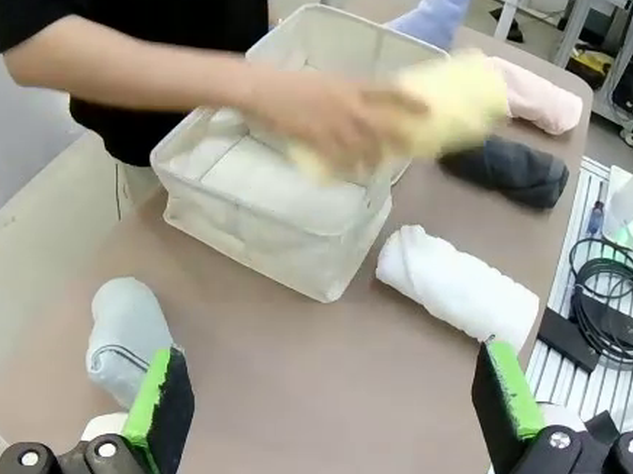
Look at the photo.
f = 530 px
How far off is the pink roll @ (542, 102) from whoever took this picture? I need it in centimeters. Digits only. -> 87.5
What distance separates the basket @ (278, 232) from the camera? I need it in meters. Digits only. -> 0.606
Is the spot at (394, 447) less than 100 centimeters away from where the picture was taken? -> yes
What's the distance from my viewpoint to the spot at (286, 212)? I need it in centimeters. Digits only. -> 75.7
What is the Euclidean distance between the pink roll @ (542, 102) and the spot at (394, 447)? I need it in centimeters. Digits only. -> 65.6
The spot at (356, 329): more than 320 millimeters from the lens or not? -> yes
